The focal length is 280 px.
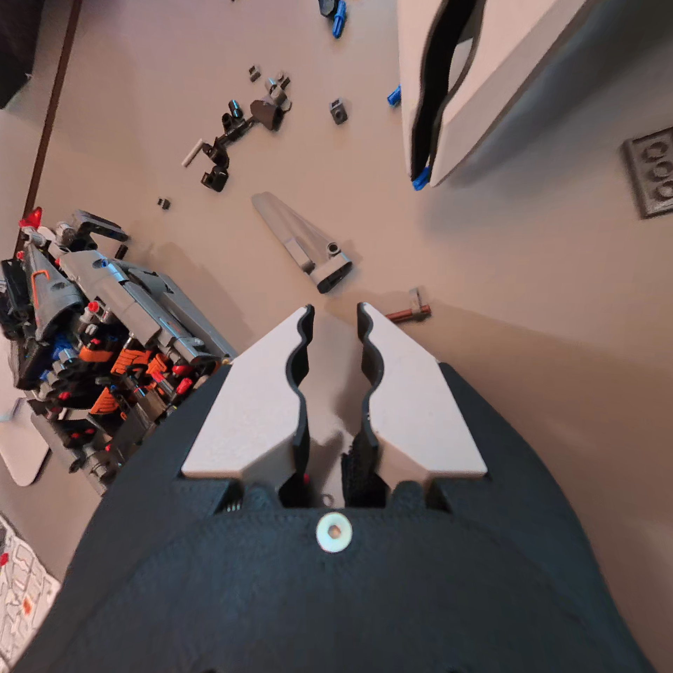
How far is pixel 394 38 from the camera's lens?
15.4 cm

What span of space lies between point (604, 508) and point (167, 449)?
0.519ft

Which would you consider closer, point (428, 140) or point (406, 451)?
point (406, 451)

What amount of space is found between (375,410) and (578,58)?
0.173 metres

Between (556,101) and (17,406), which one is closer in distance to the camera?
(556,101)

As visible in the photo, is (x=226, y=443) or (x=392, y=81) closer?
(x=226, y=443)

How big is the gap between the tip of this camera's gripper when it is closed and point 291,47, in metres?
0.174

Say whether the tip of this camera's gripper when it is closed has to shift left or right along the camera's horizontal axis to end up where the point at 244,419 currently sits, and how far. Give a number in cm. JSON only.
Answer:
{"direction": "left", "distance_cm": 2.4}

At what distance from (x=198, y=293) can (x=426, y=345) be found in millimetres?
161

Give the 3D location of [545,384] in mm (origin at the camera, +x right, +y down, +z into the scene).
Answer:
(90, 21, 121)

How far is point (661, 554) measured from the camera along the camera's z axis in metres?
0.105

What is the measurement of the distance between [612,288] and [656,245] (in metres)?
0.021

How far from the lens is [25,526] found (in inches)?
10.91

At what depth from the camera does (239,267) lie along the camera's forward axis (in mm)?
189

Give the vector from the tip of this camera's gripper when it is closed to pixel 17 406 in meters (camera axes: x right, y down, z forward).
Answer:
(-0.322, 0.086, 0.133)

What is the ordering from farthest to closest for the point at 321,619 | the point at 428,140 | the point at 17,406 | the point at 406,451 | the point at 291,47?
the point at 17,406, the point at 291,47, the point at 428,140, the point at 406,451, the point at 321,619

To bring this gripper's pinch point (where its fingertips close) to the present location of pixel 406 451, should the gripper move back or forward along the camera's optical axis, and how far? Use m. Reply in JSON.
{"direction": "back", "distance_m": 0.086}

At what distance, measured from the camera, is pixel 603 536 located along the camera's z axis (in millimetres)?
111

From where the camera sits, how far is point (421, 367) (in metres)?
0.092

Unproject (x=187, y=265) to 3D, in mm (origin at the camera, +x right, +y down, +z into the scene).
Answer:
(-110, -53, 209)

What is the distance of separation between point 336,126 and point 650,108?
0.139 meters

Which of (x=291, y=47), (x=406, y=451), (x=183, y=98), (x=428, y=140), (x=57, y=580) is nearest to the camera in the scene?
(x=406, y=451)

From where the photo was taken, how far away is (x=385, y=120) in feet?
0.506

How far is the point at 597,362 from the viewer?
0.115 m

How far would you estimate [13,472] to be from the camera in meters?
0.284

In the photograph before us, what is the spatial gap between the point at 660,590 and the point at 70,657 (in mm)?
176

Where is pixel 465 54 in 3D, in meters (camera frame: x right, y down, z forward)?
(0.064, -0.140, 0.140)
